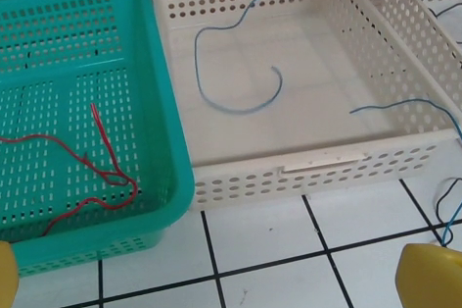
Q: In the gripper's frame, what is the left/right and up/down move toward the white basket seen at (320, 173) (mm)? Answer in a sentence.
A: The gripper should go 101 mm right and 118 mm down.
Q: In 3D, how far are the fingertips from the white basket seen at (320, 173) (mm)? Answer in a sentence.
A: Distance is 264 mm.
